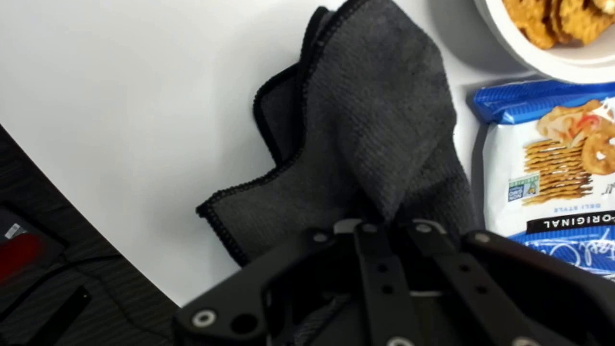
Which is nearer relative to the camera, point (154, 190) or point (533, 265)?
point (533, 265)

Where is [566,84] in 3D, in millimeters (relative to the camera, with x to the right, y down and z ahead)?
(165, -58, 227)

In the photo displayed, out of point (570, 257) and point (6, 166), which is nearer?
point (570, 257)

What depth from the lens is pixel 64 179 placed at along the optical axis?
0.759 feet

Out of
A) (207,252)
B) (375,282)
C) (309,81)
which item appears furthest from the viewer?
(207,252)

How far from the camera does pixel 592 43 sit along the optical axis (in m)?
0.20

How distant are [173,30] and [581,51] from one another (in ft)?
0.79

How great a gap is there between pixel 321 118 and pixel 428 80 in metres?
0.04

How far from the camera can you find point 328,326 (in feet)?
0.28

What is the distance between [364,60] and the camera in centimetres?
13.9

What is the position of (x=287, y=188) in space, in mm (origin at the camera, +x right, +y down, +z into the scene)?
(-10, 6, 163)

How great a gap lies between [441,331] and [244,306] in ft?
0.16

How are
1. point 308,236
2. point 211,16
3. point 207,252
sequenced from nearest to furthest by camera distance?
point 308,236 → point 211,16 → point 207,252

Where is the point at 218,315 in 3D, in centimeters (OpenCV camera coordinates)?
(-2.2, 3.4, 8.6)

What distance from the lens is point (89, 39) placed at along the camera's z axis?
214mm

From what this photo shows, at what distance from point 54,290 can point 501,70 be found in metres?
1.41

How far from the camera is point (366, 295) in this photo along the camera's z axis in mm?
86

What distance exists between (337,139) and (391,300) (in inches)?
3.04

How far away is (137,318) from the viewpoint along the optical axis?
3.966 feet

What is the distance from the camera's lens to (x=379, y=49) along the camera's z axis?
140mm

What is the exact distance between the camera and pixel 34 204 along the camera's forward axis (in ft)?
3.55

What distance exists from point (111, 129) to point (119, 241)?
7.8 centimetres

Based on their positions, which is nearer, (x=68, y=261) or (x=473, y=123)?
(x=473, y=123)
